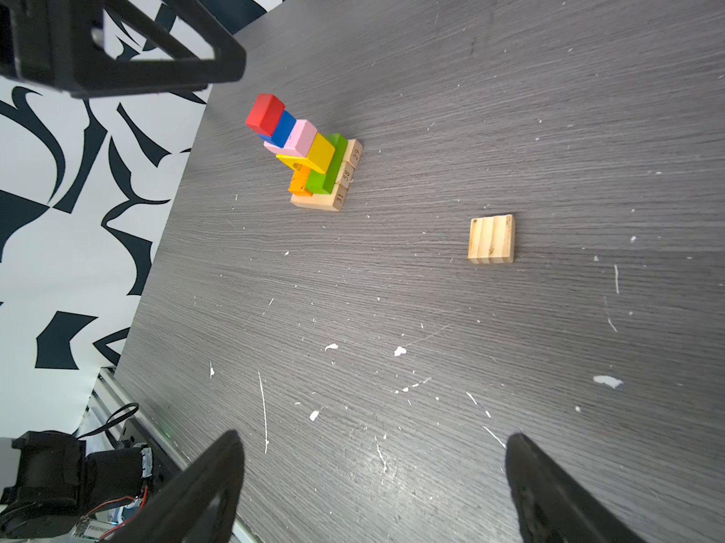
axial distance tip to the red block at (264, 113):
23.7 cm
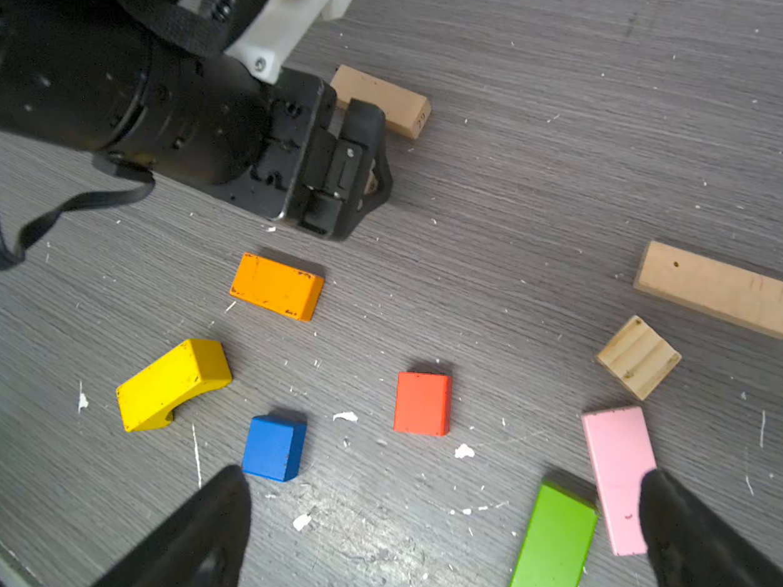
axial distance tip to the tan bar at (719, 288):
12.3 cm
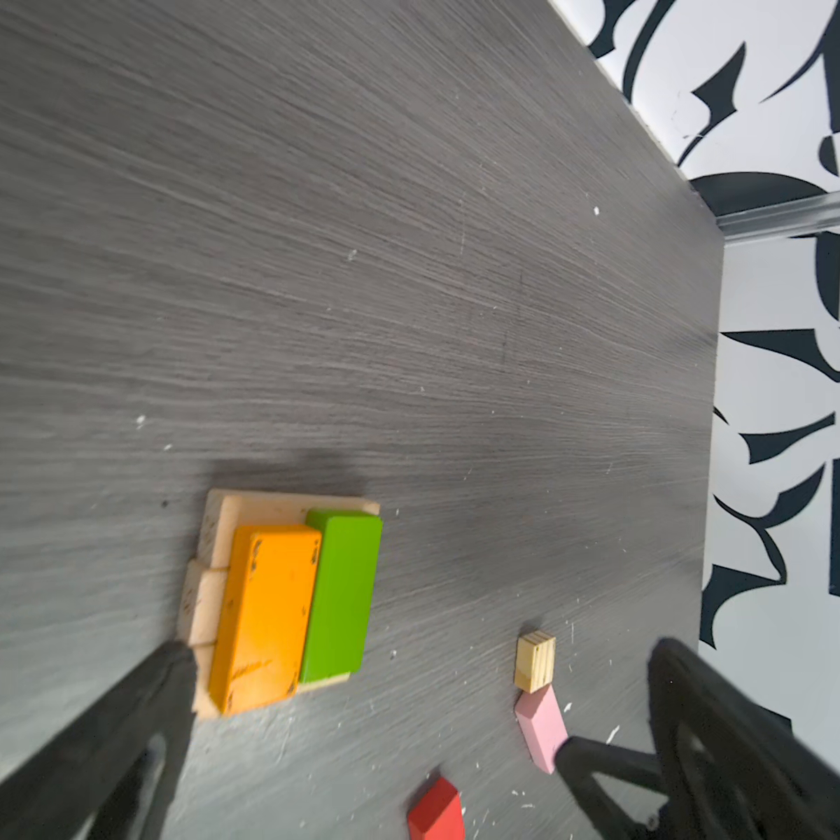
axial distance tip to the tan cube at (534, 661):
15.2 cm
